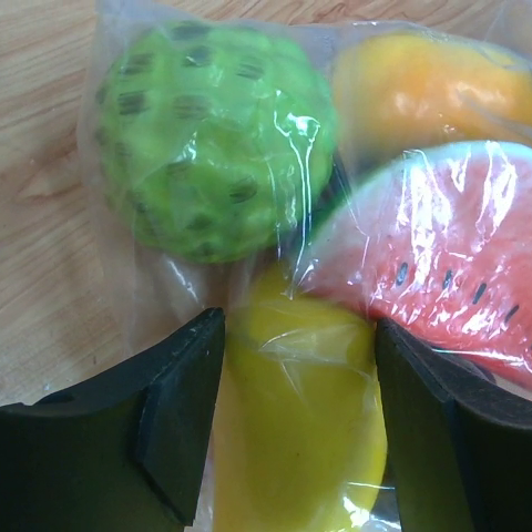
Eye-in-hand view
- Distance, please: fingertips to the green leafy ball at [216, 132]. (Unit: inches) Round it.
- 3 inches
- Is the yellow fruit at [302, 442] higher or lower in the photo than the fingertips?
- lower
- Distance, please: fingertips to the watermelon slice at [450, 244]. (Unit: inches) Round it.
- 2 inches
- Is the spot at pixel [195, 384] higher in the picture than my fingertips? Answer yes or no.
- no
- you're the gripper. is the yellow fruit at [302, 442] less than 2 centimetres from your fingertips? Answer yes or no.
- no
